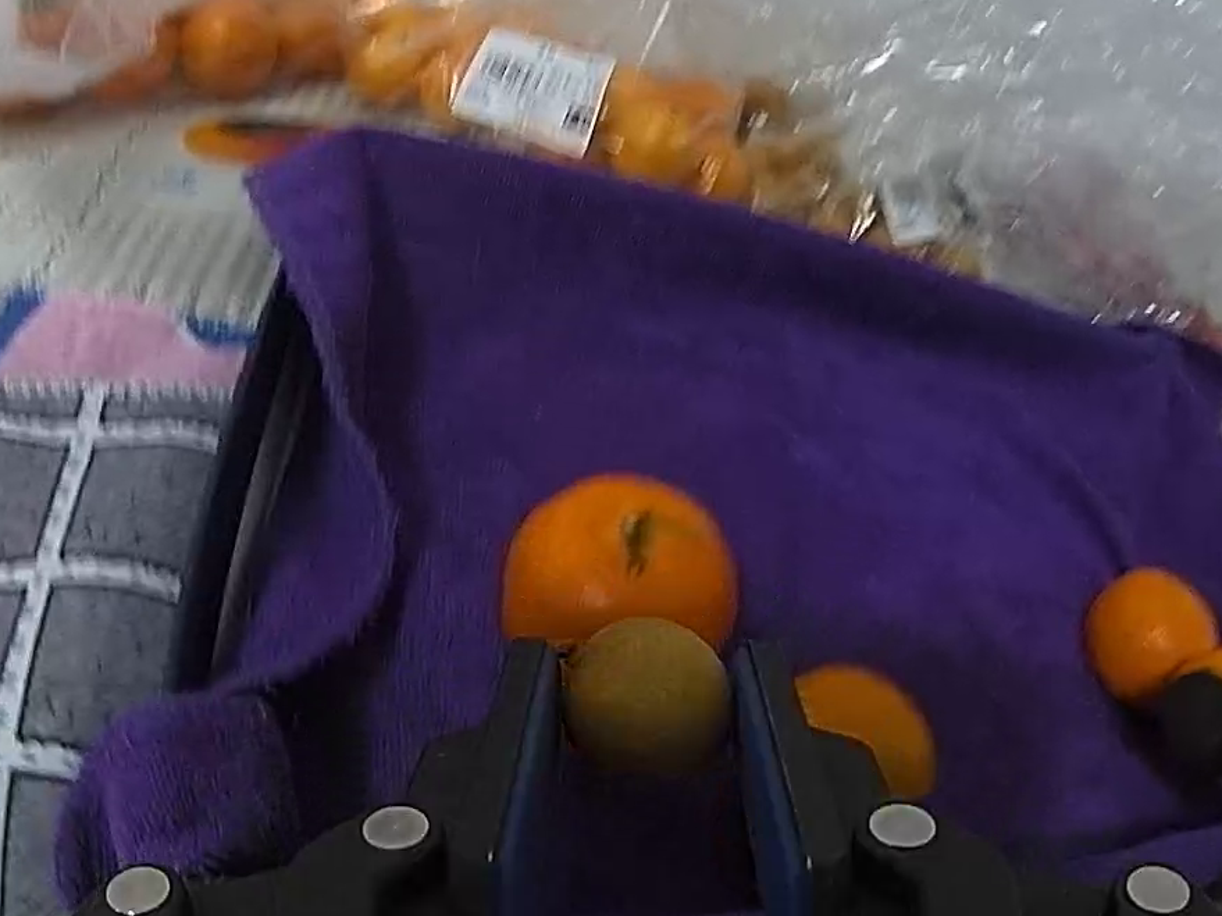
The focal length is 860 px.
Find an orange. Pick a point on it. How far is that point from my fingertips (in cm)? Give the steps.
Where the fingertips would meet: pixel (643, 671), depth ≈ 13.1 cm
Orange: pixel (623, 546), depth ≈ 14.0 cm
Ahead = object depth − fingertip depth = 14.0 − 13.1 = 0.9 cm
Right of the fingertips ≈ -0.3 cm
Down from the fingertips ≈ -1.9 cm
Straight-line distance = √(ahead² + right² + down²) = √(0.9² + (-0.3)² + (-1.9)²) = 2.1 cm
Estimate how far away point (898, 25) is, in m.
0.321
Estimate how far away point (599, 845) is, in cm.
13.6
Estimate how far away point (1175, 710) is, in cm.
16.1
